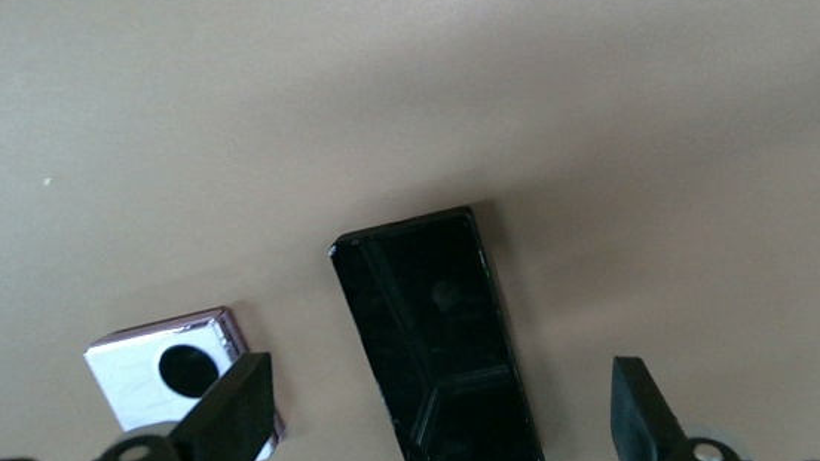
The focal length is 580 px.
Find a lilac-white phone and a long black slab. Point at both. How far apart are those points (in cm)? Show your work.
Lilac-white phone: at (165, 375), depth ≈ 28.9 cm
Long black slab: at (434, 369), depth ≈ 28.5 cm
Gap in the image plane ≈ 13.7 cm
Depth gap = 28.9 - 28.5 = 0.4 cm
Distance = √(gap in the image plane² + depth gap²) = √(13.7² + 0.4²) = 13.7 cm
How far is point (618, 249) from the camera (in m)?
0.273
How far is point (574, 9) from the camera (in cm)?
24.3
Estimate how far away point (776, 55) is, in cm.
24.3
